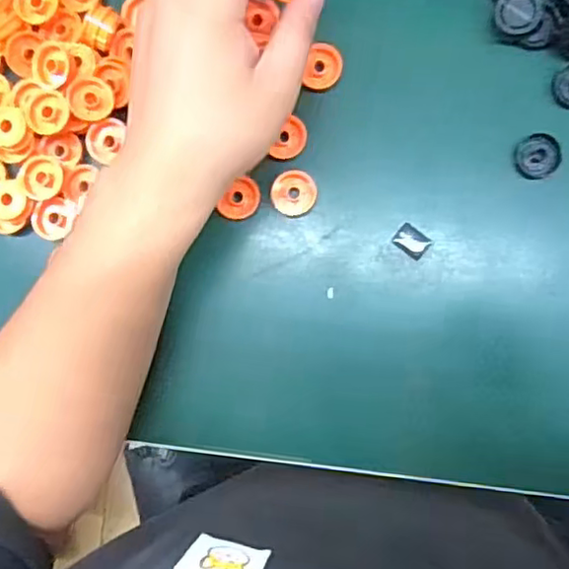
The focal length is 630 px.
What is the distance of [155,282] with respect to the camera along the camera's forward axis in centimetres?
31.7

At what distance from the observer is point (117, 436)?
35.3cm

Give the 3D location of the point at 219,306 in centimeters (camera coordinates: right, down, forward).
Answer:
(-4.0, 1.3, 38.5)

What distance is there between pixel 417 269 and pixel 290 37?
15.3 cm

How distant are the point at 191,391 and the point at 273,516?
9.0cm

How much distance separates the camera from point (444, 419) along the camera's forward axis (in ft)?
1.196

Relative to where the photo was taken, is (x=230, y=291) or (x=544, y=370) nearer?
(x=544, y=370)

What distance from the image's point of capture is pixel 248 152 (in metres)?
0.300

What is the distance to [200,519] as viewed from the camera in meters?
0.325

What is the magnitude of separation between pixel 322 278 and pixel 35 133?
7.49 inches

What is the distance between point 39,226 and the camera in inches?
15.17

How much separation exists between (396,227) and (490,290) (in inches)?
2.60

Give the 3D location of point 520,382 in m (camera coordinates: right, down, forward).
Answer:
(0.133, 0.055, 0.355)

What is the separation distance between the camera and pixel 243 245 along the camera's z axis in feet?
1.256

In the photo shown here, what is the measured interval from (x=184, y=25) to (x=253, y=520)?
0.796 ft

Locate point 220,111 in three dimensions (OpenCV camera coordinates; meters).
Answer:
(-0.028, -0.076, 0.282)

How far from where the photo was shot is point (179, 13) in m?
0.272

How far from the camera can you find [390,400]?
373mm

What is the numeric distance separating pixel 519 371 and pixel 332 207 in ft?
0.472
